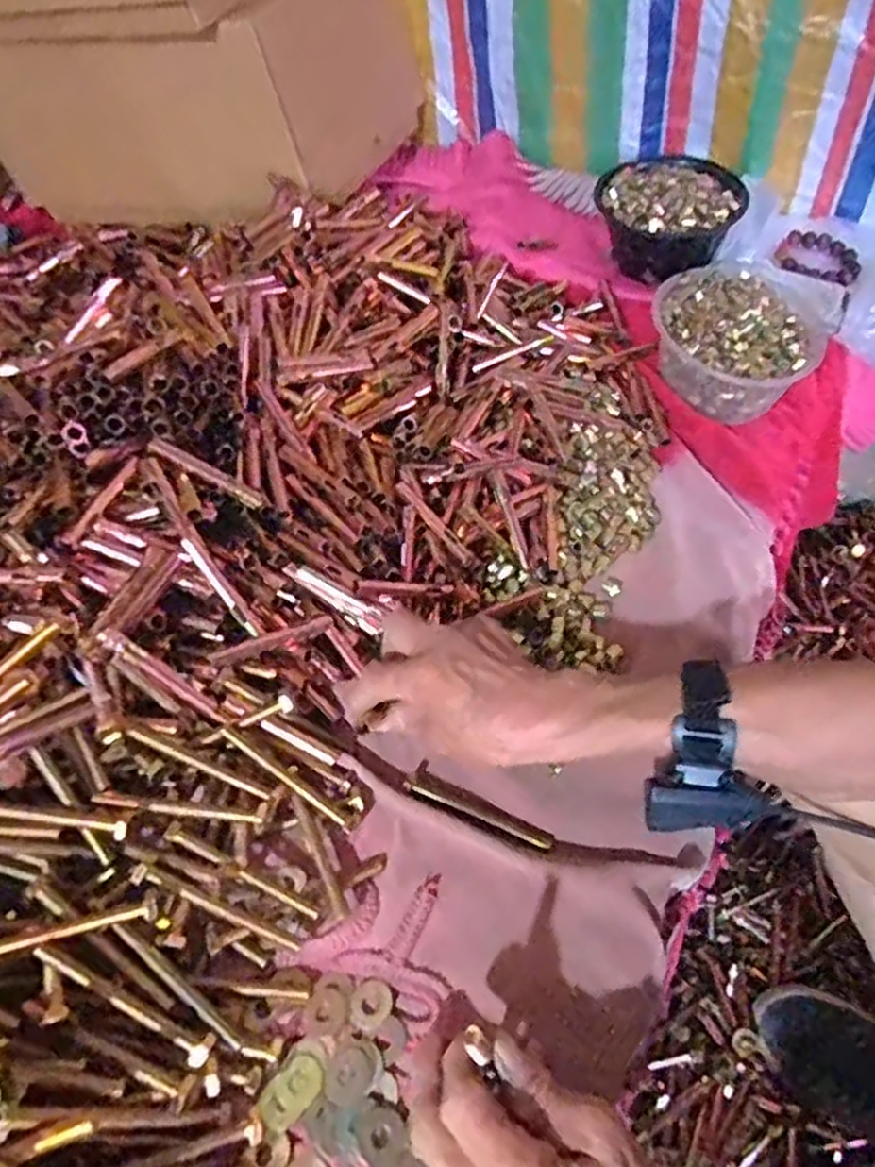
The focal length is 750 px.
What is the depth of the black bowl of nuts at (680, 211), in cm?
84.1
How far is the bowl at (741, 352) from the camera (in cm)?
73.1
